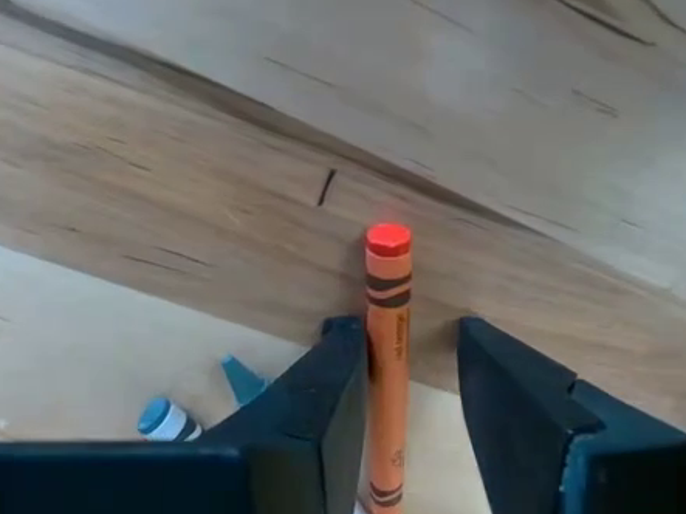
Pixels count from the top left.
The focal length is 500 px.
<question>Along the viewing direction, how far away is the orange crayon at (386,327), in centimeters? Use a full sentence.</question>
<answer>From the lens, the orange crayon at (386,327) is about 9.9 centimeters away.</answer>
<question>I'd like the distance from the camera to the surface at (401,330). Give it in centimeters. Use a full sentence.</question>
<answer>Measured from the camera, the surface at (401,330) is 10.1 centimeters away.</answer>
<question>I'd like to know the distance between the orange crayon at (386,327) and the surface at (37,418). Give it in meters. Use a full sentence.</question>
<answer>In the real scene, the orange crayon at (386,327) and the surface at (37,418) are separated by 0.080 meters, point to point.</answer>
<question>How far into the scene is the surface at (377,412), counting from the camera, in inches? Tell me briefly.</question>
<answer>The surface at (377,412) sits 4.4 inches from the camera.</answer>
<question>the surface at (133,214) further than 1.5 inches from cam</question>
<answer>Yes</answer>
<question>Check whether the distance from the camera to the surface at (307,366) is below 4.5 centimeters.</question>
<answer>No</answer>
